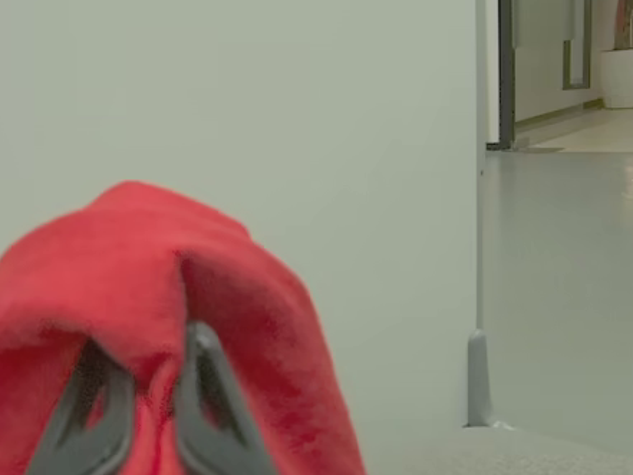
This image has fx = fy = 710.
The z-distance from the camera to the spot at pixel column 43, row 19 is 61.5 cm.
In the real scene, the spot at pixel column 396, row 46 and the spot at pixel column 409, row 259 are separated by 29.3 cm, point to point.
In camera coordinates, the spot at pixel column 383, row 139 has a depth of 101.0 cm.
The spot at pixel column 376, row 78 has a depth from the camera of 98.3 cm.
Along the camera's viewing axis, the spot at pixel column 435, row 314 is 114.8 cm out.
